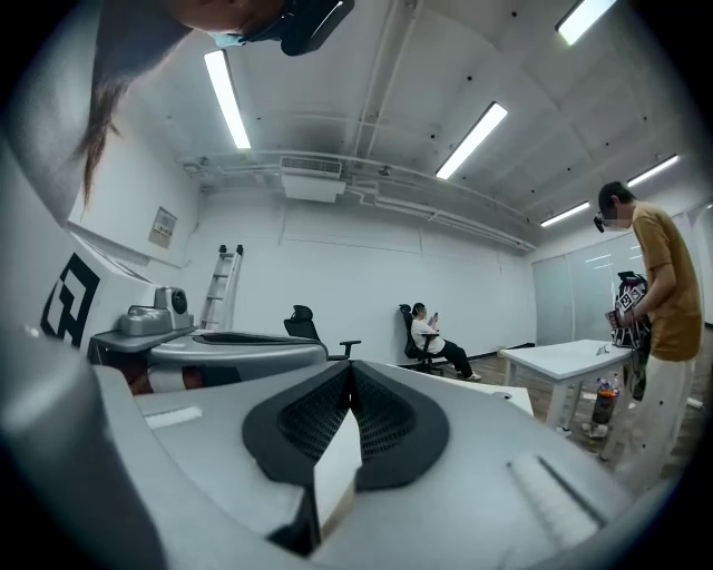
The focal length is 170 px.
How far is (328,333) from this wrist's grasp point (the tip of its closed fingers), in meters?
2.470

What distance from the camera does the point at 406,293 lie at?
9.018 ft

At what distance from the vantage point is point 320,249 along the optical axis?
2.654 metres

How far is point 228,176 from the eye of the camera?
234.5cm

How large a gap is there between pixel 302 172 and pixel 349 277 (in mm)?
1711

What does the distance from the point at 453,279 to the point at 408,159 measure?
2.351 meters

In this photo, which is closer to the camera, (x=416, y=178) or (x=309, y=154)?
(x=309, y=154)

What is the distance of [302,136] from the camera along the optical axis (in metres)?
1.958

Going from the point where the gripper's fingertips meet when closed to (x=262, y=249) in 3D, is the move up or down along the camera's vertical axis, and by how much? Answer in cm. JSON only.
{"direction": "up", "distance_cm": 51.7}

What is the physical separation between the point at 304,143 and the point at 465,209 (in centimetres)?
327.2

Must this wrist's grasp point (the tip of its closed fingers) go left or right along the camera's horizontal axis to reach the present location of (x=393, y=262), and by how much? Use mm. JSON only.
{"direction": "right", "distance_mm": 699}

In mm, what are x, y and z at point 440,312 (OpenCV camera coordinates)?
(1559, 596, 2783)

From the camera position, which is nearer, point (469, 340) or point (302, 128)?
point (302, 128)

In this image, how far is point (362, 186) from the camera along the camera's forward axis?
2406 millimetres

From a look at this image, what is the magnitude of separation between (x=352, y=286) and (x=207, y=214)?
2.942m

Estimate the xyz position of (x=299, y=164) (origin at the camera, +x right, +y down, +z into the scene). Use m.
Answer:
(-0.731, -1.552, 1.961)

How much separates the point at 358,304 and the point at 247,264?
72.85 inches

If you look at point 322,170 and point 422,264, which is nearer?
point 322,170

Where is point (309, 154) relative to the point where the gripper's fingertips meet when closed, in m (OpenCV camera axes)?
(-0.550, -1.631, 1.701)

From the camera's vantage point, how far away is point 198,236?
2285 millimetres

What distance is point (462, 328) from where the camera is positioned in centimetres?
279.0

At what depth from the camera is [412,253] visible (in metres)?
2.926

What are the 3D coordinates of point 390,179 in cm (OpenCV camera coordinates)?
(61.3, -164.0, 251.4)

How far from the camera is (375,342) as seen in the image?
251.3cm

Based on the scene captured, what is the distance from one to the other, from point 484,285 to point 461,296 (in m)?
0.741
